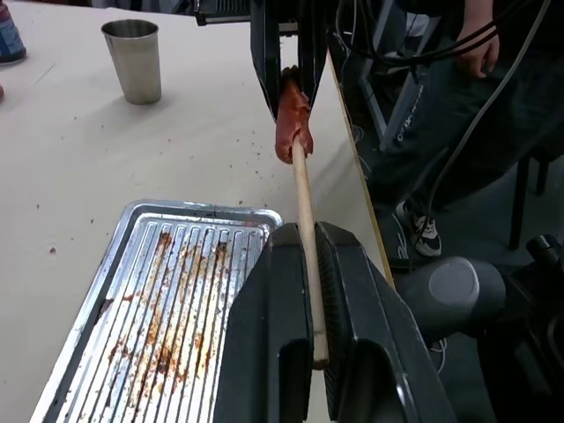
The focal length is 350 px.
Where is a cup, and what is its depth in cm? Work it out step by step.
Pixel: (134, 60)
Endpoints: (129, 20), (133, 104)
Size in the image = √((133 - 129)² + (104 - 20)²) = 84 px
Real size ≈ 9.6 cm
Distance from the camera = focal length · real size / size in the image = 350 · 9.6 / 84 = 40.0 cm
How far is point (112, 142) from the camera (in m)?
0.379
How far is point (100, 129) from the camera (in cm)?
39.3
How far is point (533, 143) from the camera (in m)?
0.906
